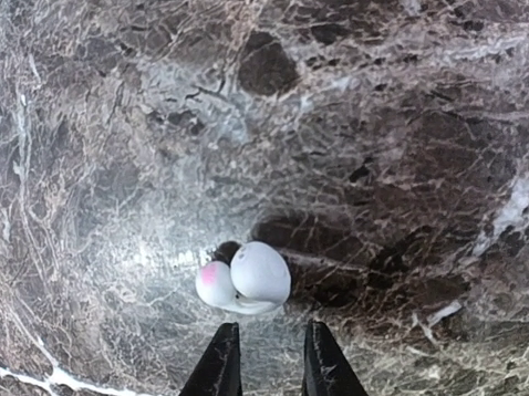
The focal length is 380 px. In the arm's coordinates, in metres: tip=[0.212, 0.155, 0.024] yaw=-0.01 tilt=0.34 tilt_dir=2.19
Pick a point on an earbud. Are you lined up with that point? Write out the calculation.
Earbud: at (252, 284)
Where the gripper would land: (282, 308)
Gap right in the picture ≈ -0.006 m
Gap up in the picture ≈ 0.015 m
Picture right, in the arm's axes = (cos(yaw), sin(yaw)) = (cos(-0.01), sin(-0.01)) = (1.000, -0.010)
Picture up, in the arm's axes = (-sin(yaw), cos(yaw)) = (0.010, 1.000)
Move = gap right · picture right + gap up · picture up = -0.006 · (1.000, -0.010) + 0.015 · (0.010, 1.000) = (-0.006, 0.015) m
Goal = tip + move = (0.212, 0.155) + (-0.006, 0.015) = (0.206, 0.170) m
Distance to move = √((-0.006)² + 0.015²) = 0.016 m
Lined up (within 0.02 m)? 0.016 < 0.02, so yes
